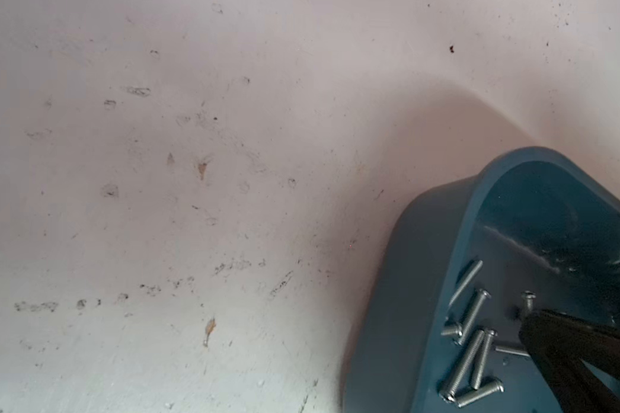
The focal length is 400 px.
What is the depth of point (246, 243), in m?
0.173
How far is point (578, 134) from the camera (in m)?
0.287
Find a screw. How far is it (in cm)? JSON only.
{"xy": [460, 370], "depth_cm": 22.4}
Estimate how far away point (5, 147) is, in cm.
13.6
